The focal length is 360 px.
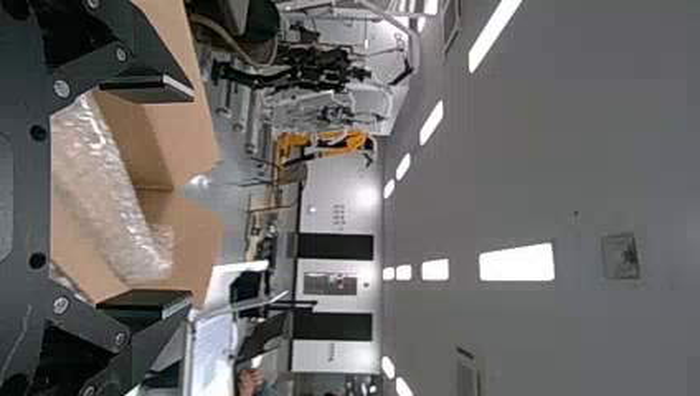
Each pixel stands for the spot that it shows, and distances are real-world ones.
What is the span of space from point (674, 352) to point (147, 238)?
2376mm

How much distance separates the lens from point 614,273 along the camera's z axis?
2086mm

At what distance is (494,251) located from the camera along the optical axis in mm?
3559

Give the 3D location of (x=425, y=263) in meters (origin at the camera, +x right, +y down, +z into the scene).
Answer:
(1.228, 1.109, 5.906)

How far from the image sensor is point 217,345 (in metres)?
1.269

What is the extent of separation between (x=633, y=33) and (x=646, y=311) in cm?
156.2

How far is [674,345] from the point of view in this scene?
1.734 metres

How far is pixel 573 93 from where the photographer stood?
2525mm

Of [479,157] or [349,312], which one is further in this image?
[349,312]

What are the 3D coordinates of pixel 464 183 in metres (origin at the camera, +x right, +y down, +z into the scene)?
(1.414, -0.152, 4.433)

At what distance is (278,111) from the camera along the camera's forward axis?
509.9cm

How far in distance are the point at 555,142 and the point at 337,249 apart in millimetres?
6987

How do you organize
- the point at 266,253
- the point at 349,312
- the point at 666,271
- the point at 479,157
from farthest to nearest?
the point at 349,312
the point at 266,253
the point at 479,157
the point at 666,271

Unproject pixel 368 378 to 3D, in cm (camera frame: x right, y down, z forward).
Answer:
(46.6, 467.1, 908.8)

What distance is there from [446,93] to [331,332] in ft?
21.542

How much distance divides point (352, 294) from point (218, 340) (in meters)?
8.145

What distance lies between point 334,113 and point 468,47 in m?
1.910

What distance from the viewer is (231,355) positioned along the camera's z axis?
4.861ft

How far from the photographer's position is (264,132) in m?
5.325

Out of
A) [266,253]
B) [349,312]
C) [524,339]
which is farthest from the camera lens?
[349,312]

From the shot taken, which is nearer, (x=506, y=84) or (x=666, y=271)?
(x=666, y=271)

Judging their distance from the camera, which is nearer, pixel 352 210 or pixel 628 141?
pixel 628 141

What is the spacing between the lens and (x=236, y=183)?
13.306ft
